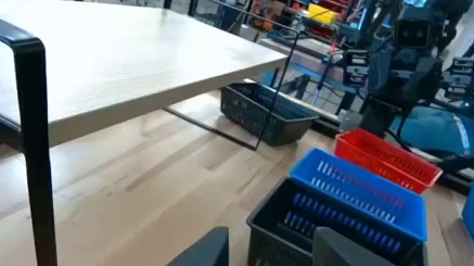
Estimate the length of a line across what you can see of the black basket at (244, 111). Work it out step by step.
Actual span ≈ 16.2 cm
Edges: (221, 92), (304, 133)
Apparent span = sqrt((304 - 221)^2 + (133 - 92)^2) = 93 px
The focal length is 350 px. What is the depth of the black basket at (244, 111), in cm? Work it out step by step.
Distance from the camera = focal length * actual span / apparent span = 350 * 16.2 / 93 = 61.0 cm
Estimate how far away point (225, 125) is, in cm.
59.8
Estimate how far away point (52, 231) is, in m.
0.164
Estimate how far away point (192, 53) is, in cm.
32.0
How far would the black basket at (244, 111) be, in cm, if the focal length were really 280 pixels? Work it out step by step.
Distance from the camera = focal length * actual span / apparent span = 280 * 16.2 / 93 = 48.8 cm
